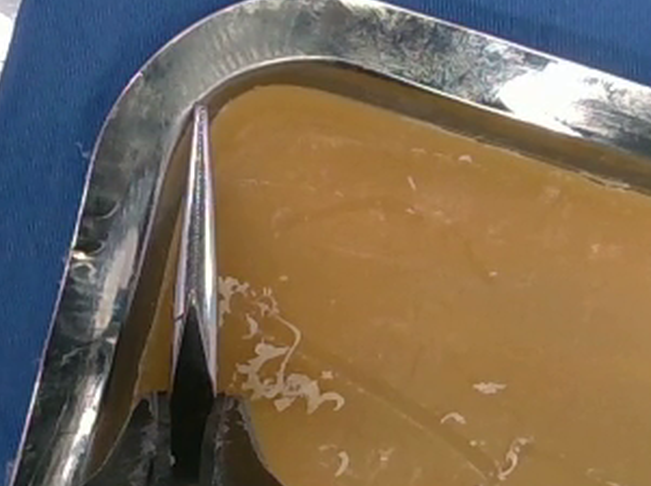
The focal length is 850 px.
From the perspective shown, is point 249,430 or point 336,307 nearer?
point 249,430

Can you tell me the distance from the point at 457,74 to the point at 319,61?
23 mm

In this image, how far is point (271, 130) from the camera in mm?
147

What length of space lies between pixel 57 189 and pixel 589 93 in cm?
9.2

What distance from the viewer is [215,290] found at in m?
0.15

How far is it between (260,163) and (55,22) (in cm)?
4.3

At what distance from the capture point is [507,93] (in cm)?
14.2

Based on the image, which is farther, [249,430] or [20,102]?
[20,102]

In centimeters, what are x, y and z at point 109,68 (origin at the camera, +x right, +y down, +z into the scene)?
(-3.7, -3.0, 14.3)

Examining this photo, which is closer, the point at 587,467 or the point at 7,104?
the point at 7,104

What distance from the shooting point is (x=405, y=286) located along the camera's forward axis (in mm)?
155

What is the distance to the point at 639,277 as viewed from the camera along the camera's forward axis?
160 millimetres

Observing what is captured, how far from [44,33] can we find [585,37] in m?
0.09

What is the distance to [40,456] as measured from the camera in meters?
0.15

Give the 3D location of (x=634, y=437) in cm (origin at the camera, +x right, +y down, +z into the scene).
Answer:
(5.9, 3.7, 16.6)

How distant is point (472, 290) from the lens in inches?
6.18

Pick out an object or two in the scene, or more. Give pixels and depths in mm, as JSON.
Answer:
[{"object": "tray", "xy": [94, 249], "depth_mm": 140}, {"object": "slim silver instrument", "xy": [195, 303], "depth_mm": 141}]

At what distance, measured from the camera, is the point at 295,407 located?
6.22 inches
